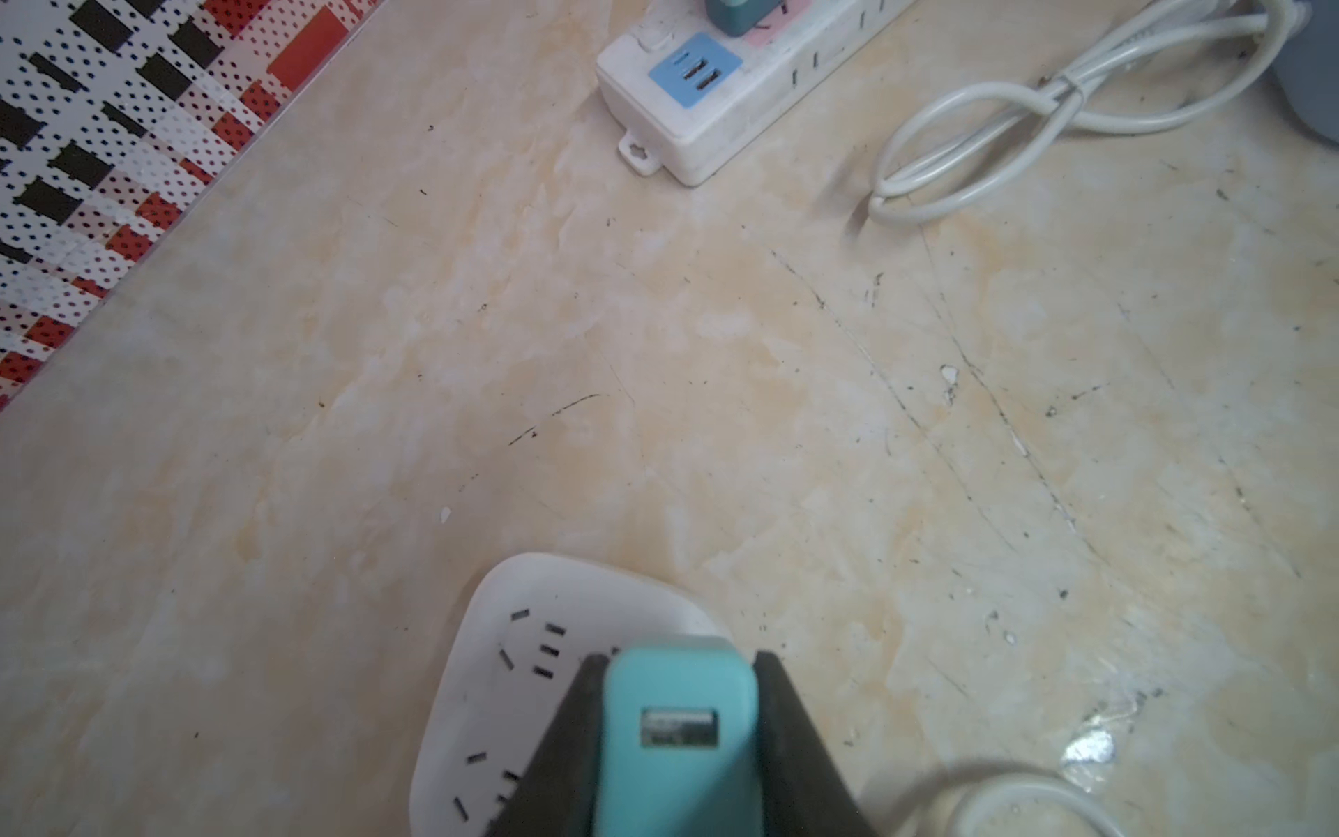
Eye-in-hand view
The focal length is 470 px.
the blue socket block est. width (inches) ... 1.3
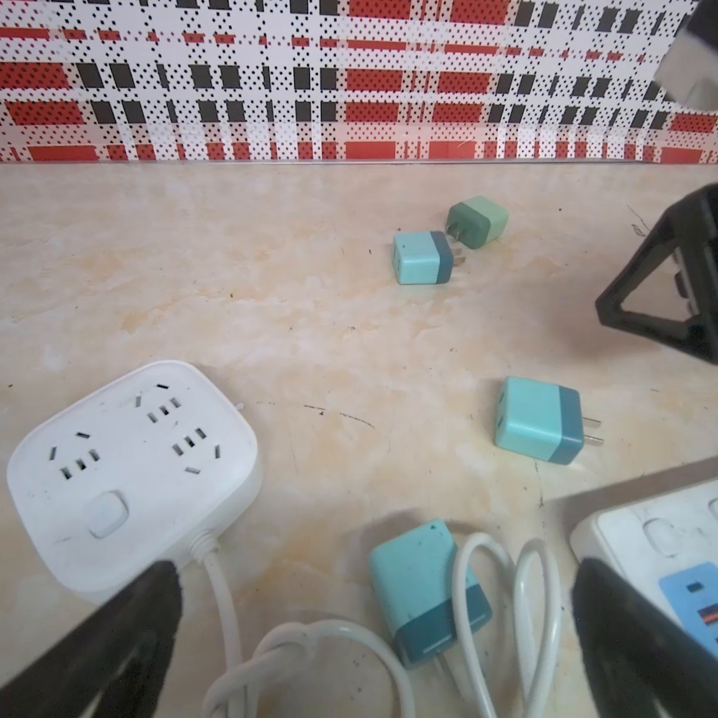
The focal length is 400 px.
the green plug seen at (477,218) est. width (inches) ... 2.0
